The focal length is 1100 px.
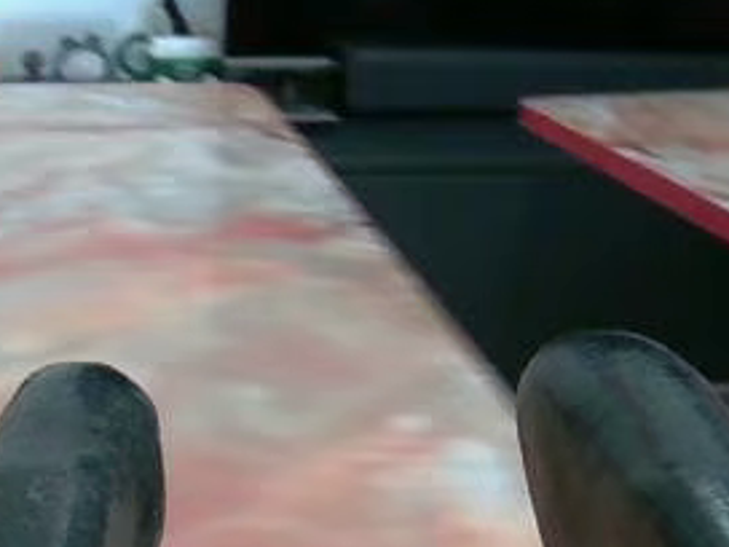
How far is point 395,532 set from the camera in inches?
13.40

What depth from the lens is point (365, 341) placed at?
469 millimetres

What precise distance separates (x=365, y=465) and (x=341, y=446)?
14 millimetres

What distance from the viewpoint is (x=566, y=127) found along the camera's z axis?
2.826 feet

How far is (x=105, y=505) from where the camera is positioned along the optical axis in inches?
2.92

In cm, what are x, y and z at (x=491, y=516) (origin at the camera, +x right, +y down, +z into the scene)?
(4.1, 8.0, 35.3)

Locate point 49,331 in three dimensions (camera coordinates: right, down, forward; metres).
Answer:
(-0.136, 0.025, 0.454)

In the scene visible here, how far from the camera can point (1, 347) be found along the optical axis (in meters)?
0.437

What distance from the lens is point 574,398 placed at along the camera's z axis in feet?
0.309

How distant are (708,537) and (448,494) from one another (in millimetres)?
298

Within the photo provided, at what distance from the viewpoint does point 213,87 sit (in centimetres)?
91.5

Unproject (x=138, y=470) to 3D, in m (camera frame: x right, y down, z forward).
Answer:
(-0.019, 0.016, 0.088)

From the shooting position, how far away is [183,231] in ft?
1.905

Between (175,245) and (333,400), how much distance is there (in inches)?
6.99

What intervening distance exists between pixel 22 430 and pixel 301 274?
1.476 ft

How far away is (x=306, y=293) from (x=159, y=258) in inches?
3.26

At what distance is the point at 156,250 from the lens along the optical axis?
55.3cm
